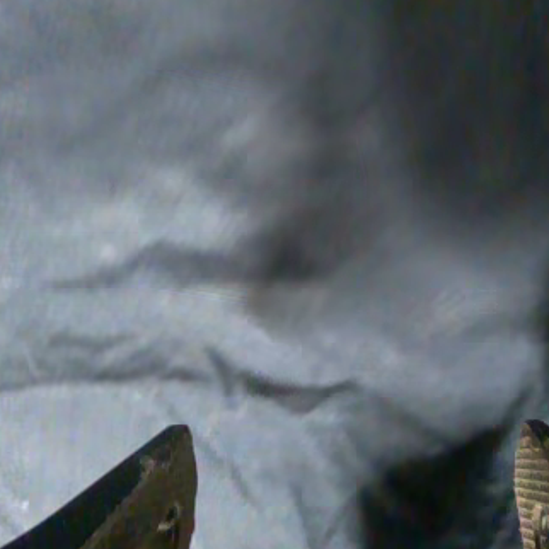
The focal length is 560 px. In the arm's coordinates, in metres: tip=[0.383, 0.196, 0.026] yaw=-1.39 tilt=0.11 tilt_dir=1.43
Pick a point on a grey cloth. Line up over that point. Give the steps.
Grey cloth: pixel (92, 120)
Spot straight below the gripper: (368, 351)
Gap right in the image ≈ -0.059 m
Gap up in the image ≈ 0.052 m
Image right, in the arm's axes = (cos(yaw), sin(yaw)) = (cos(-1.39), sin(-1.39)) = (0.180, -0.984)
Image up, in the arm's axes = (-sin(yaw), cos(yaw)) = (0.984, 0.180)
Move = gap right * image right + gap up * image up = -0.059 * (0.180, -0.984) + 0.052 * (0.984, 0.180) = (0.041, 0.067) m
New position = tip + move = (0.383, 0.196) + (0.041, 0.067) = (0.424, 0.263) m
Length of the move = sqrt(0.041^2 + 0.067^2) = 0.079 m
Lined up before the move (within 0.02 m)? 0.079 >= 0.02, so no
